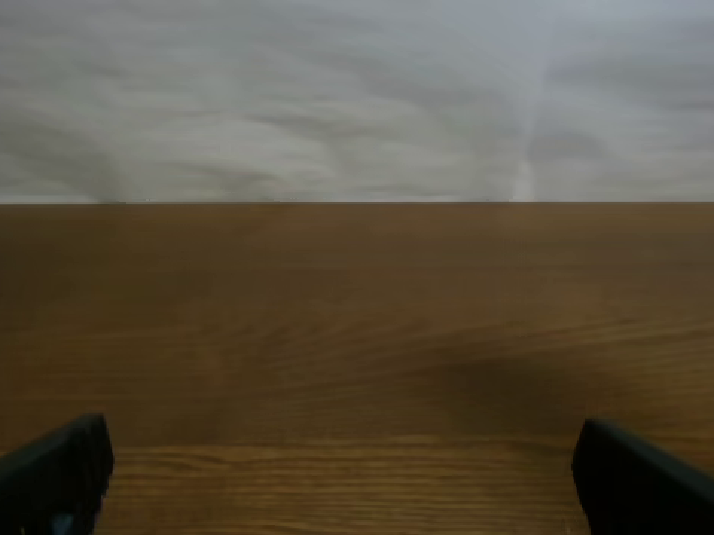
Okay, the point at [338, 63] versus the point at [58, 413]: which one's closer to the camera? point at [58, 413]
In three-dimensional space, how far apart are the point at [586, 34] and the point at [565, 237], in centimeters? 23.2
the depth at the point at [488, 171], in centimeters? 64.0
